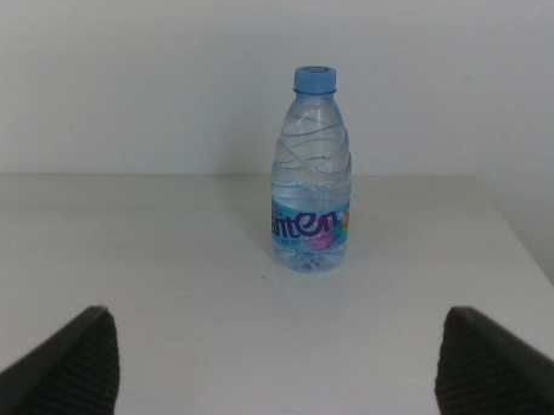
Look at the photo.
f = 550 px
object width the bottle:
2.4 inches
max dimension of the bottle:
6.5 inches
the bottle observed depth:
16.7 inches
